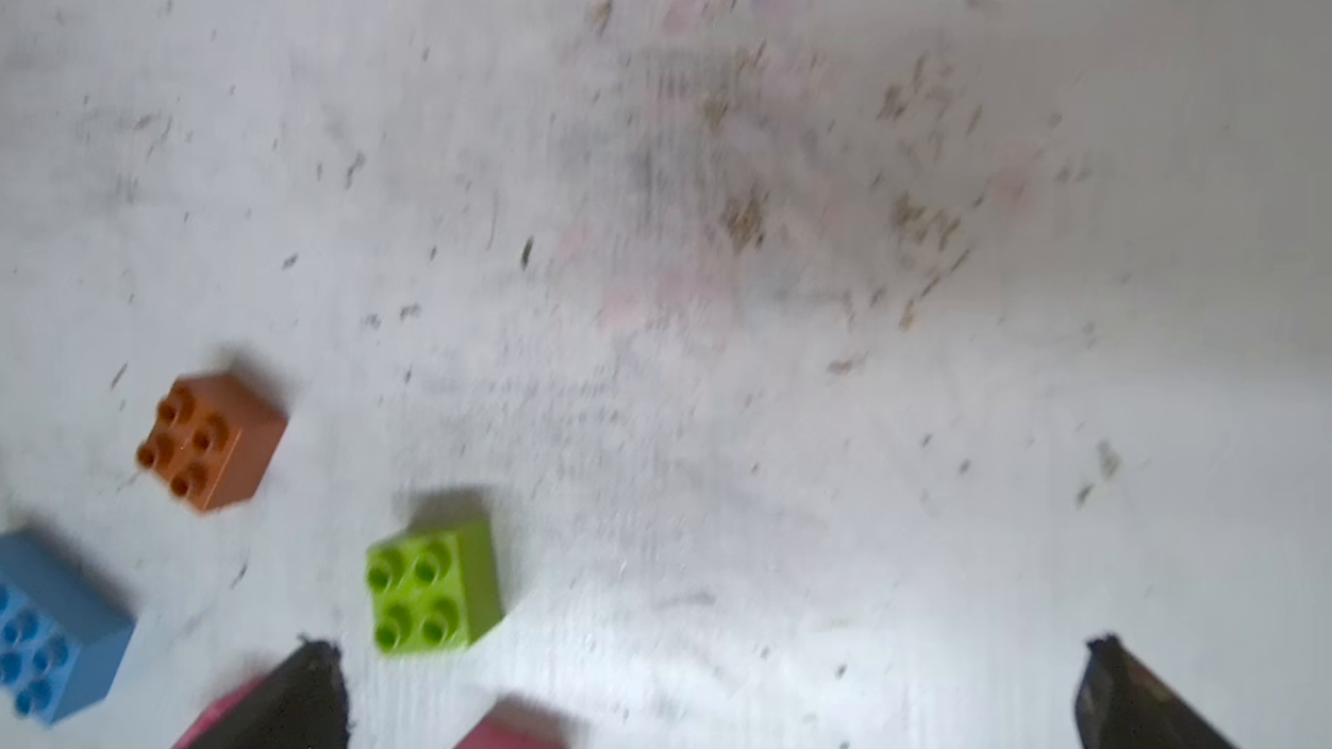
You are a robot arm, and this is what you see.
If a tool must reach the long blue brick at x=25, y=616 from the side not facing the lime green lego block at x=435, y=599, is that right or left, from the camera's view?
left
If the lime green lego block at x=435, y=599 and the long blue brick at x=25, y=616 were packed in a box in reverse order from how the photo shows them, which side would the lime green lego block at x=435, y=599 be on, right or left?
left
